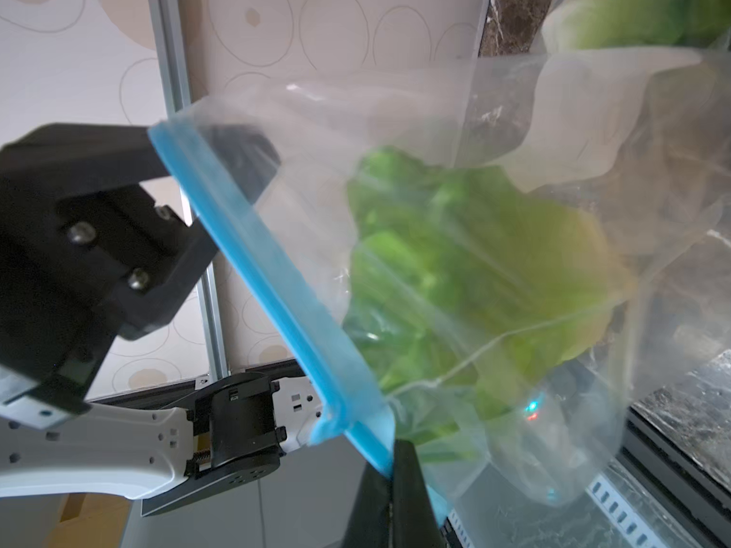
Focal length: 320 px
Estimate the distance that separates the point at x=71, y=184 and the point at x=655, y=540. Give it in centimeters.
51.8 centimeters
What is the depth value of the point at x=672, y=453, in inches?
11.3 inches
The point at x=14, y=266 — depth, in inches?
4.2 inches
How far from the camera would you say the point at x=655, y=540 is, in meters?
0.304 meters
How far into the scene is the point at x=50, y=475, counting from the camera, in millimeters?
227 millimeters
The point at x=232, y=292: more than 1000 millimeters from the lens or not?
no
